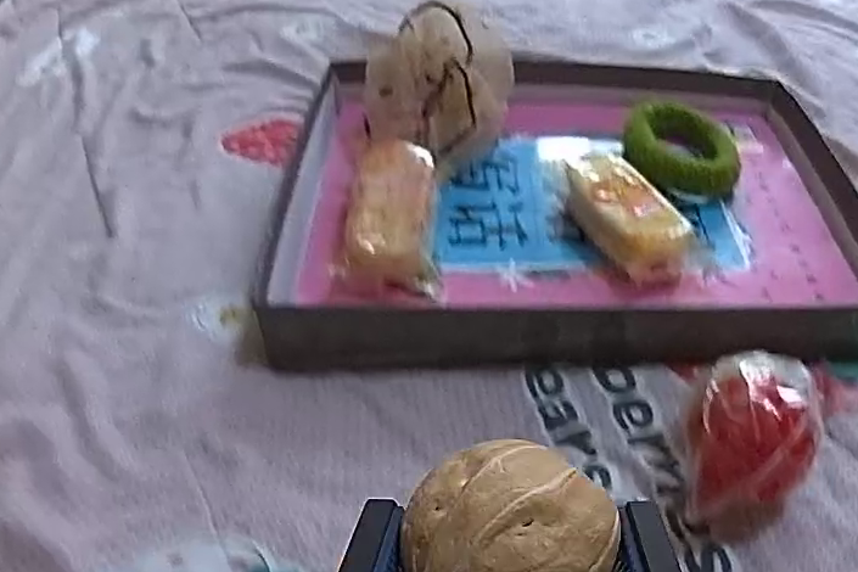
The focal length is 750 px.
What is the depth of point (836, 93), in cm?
52.6
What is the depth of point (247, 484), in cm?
26.6
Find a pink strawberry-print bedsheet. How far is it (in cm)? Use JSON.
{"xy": [44, 371], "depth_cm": 28.9}
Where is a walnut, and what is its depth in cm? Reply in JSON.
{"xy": [509, 556], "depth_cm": 10.1}
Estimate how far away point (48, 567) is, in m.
0.222
